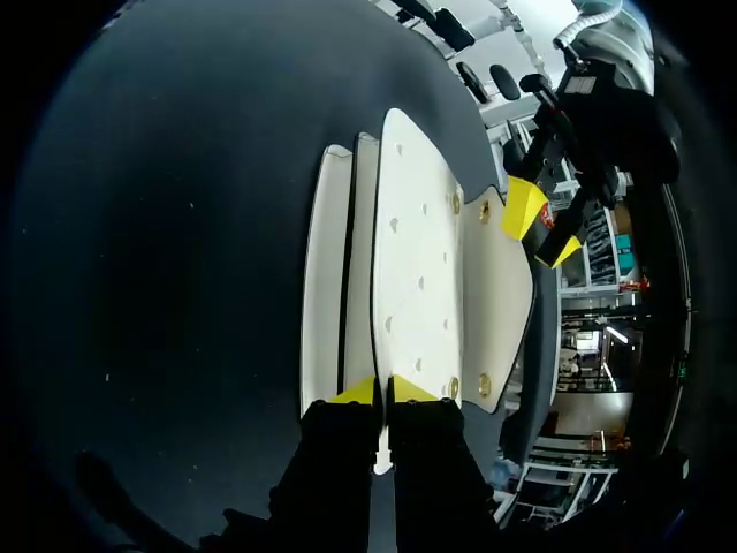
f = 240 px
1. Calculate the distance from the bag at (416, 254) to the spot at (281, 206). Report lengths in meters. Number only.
0.086
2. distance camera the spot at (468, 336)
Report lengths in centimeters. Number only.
18.2
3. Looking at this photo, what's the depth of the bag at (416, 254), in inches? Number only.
5.2
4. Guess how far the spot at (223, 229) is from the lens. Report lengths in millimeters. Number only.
109
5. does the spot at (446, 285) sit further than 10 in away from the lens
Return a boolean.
false
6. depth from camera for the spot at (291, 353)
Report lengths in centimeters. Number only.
13.4
